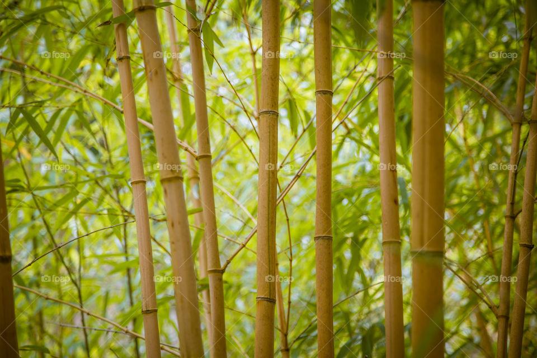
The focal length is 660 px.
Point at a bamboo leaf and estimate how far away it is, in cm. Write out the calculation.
Pixel: (38, 131)
Edges: (21, 108), (57, 158)
Span in the image = √((57 − 21)² + (158 − 108)²) = 62 px
True span ≈ 11.0 cm
Depth = focal length × true span / span in the image = 660 × 11.0 / 62 = 117.1 cm
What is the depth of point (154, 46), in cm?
89.3
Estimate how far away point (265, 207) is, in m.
0.952
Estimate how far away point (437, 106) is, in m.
0.776
